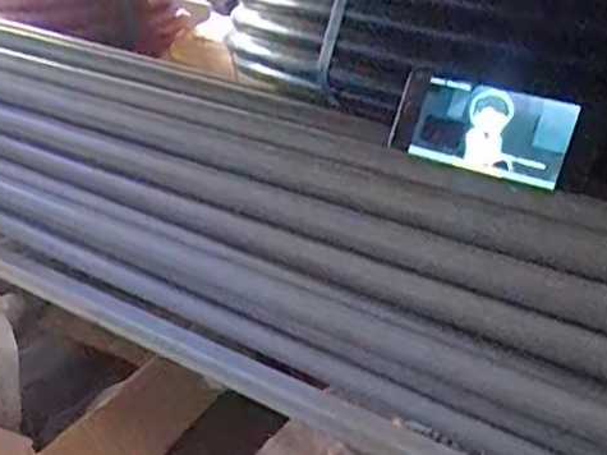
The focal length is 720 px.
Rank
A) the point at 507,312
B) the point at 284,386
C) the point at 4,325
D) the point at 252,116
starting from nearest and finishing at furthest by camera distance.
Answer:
the point at 507,312, the point at 284,386, the point at 252,116, the point at 4,325

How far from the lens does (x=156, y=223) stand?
2.478ft

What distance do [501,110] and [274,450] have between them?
16.55 inches

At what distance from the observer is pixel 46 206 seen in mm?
872

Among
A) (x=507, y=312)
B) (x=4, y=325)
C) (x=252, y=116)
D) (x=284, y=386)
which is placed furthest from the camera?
(x=4, y=325)

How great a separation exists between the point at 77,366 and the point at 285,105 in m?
0.630

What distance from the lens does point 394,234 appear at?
0.643 m

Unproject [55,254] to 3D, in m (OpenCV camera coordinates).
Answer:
(-0.308, 0.034, 0.885)

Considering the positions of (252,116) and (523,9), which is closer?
(523,9)

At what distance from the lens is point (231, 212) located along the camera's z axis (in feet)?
2.399

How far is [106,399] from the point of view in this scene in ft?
3.099

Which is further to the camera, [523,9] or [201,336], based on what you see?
[201,336]

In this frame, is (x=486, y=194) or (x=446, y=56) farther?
(x=446, y=56)

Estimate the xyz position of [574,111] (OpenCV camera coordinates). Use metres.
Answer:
(0.216, -0.092, 0.590)

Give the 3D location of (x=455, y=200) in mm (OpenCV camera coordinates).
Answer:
(130, -23, 626)

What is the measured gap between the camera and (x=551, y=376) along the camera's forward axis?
0.577m

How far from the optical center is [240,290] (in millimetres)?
714

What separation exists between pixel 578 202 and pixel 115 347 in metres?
0.777

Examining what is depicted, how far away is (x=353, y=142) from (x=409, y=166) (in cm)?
6.0

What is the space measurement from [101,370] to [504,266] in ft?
2.452

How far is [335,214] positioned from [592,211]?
0.216m

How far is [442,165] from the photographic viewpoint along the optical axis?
63.5 cm

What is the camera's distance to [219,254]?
734 millimetres
